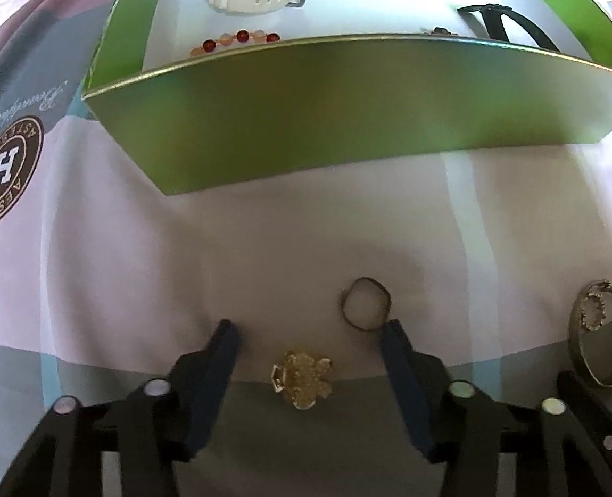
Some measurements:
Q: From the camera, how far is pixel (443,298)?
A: 5.0 inches
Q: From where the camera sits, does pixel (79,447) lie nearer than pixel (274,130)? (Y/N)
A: Y
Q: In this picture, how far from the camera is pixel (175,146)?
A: 4.1 inches
